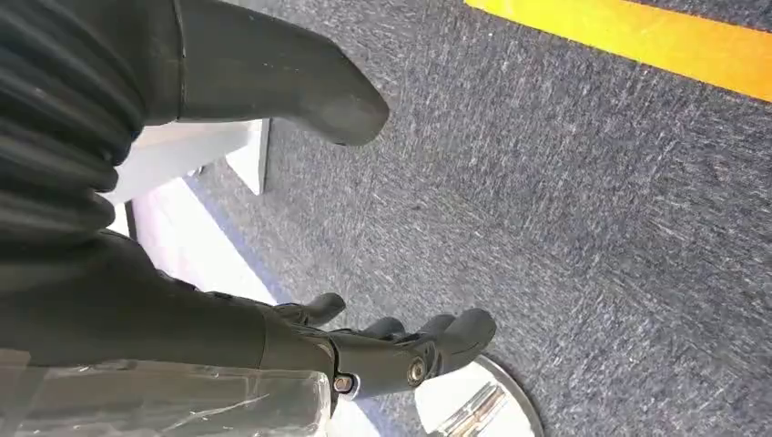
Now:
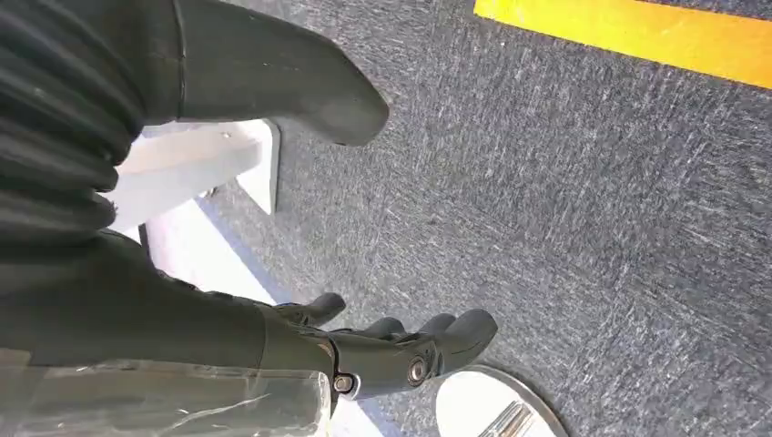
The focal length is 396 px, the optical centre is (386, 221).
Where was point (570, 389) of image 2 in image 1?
[541, 371]
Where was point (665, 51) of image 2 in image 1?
[642, 50]
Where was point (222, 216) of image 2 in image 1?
[210, 195]
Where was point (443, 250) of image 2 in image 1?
[427, 236]
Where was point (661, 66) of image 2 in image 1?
[638, 65]
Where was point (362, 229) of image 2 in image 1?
[349, 213]
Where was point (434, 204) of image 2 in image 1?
[419, 190]
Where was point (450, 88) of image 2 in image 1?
[438, 76]
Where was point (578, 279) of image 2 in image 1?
[552, 267]
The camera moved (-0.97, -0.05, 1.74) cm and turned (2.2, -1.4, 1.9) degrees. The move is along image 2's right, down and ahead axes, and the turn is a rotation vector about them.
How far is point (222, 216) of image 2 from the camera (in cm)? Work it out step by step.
In image 1: (210, 195)
Lens distortion: small
Corrected for the turn = (210, 195) rotated by (-2.2, 1.4, -1.9) degrees = (221, 216)
Parallax in x = 221 - 222 = -1 px, too small to triangulate
Depth by eye ≈ 162.6 cm
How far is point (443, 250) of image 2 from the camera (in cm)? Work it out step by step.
In image 1: (427, 236)
Lens distortion: small
Corrected for the turn = (427, 236) rotated by (-2.2, 1.4, -1.9) degrees = (438, 250)
Parallax in x = 438 - 443 = -5 px, too small to triangulate
Depth by eye ≈ 80.1 cm
